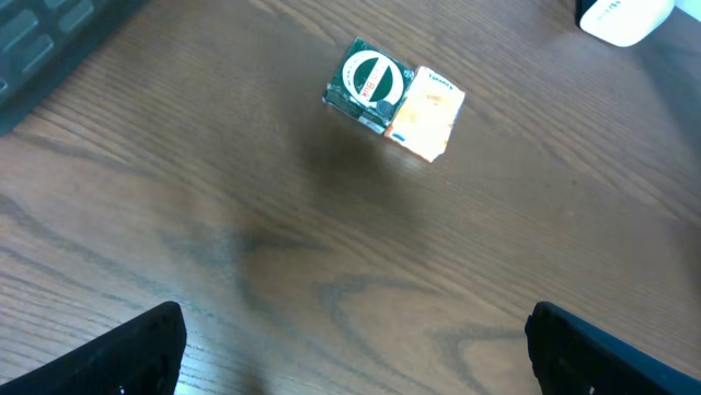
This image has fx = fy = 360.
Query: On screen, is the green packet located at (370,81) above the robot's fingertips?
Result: Yes.
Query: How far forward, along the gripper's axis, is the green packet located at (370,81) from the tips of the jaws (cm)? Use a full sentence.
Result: Along the gripper's pointing direction, the green packet located at (370,81) lies ahead of the fingertips by 24.9 cm.
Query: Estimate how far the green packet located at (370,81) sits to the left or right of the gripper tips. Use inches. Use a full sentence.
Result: The arm's lateral step to align the jaws with the green packet located at (370,81) is 0.6 in right.
